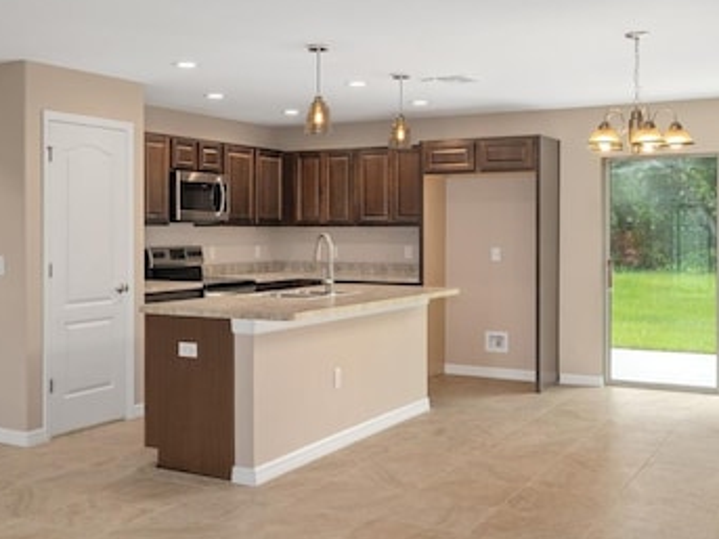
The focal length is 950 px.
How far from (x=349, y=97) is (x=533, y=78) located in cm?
165

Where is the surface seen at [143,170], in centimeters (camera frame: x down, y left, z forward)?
(-79, 173, 749)

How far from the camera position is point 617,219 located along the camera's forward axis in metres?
9.05

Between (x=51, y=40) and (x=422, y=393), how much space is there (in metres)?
3.91

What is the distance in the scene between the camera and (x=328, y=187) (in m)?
10.0

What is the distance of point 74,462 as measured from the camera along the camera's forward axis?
5.78 metres

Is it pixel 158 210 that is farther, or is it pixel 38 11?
pixel 158 210

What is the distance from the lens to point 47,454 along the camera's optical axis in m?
6.00

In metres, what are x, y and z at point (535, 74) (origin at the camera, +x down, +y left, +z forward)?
(-1.41, -1.26, 7.14)

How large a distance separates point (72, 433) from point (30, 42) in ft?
8.95

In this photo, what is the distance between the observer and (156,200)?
8.20 meters

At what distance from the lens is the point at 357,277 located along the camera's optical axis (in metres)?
10.1

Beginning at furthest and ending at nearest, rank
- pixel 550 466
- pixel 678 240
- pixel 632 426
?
pixel 678 240
pixel 632 426
pixel 550 466

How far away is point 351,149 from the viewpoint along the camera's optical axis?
9.87 metres

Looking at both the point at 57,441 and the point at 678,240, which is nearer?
the point at 57,441

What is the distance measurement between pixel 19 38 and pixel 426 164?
4.52 m

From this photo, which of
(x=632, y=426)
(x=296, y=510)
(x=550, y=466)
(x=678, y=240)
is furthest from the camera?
(x=678, y=240)

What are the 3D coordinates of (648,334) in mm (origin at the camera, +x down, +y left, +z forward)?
(595, -2598, 8949)

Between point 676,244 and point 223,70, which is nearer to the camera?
point 223,70

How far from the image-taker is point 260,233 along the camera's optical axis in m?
10.4

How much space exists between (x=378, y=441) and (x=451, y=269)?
359cm

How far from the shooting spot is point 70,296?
6.63 metres

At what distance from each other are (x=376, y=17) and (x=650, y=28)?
1.60m
